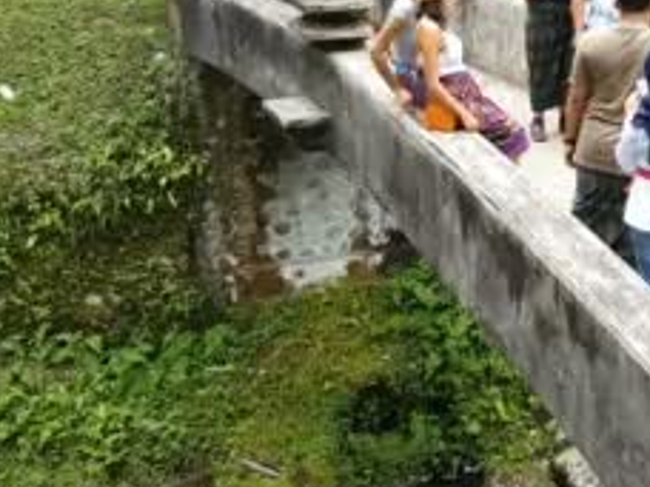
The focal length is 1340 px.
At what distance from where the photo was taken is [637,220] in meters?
5.37

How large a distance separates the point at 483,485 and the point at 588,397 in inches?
232

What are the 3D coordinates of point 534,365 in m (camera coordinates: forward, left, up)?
(5.82, -0.92, -0.54)

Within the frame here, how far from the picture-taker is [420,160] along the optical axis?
7.18m

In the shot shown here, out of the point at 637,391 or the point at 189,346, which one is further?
the point at 189,346

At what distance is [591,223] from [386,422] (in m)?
5.62

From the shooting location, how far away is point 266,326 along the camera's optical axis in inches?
471

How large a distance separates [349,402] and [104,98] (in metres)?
3.29

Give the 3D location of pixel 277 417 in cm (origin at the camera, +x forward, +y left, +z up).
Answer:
(1124, 37, -143)

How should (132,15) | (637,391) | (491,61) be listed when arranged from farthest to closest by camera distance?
(132,15) > (491,61) > (637,391)

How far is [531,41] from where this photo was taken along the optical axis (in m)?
8.09

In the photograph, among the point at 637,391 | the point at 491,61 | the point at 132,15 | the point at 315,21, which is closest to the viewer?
the point at 637,391

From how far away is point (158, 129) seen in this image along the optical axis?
11.4 m

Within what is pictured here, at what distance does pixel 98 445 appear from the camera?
1068 centimetres

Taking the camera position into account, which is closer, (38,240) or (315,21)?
(315,21)

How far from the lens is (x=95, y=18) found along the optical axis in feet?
40.1

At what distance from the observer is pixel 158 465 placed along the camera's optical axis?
10737 millimetres

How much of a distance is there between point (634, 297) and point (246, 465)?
629 cm

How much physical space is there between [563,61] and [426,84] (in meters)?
1.41

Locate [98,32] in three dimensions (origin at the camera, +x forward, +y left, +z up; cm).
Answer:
(1211, 196, 186)

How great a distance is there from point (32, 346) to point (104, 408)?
80 centimetres

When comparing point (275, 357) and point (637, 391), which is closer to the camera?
point (637, 391)

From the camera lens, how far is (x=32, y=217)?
11014mm
